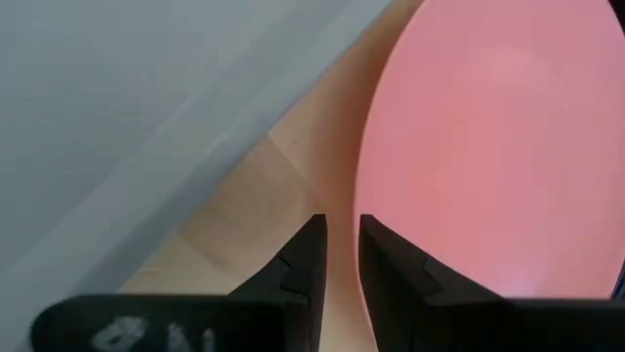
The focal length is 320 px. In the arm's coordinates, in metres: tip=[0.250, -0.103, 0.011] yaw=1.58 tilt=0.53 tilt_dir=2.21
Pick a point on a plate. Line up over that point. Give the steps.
Plate: at (498, 147)
Going straight down, the gripper lands at: (308, 216)
Error right in the image ≈ 0.098 m
Error up in the image ≈ 0.031 m
Image right, in the arm's axes = (cos(yaw), sin(yaw)) = (cos(1.58), sin(1.58)) = (-0.009, 1.000)
Image up, in the arm's axes = (-sin(yaw), cos(yaw)) = (-1.000, -0.009)
Move = error right × image right + error up × image up = 0.098 × (-0.009, 1.000) + 0.031 × (-1.000, -0.009) = (-0.032, 0.098) m
Target = tip + move = (0.250, -0.103) + (-0.032, 0.098) = (0.218, -0.005) m
Length of the move = √((-0.032)² + 0.098²) = 0.103 m
Lined up already (within 0.02 m)? 0.103 ≥ 0.02, so no
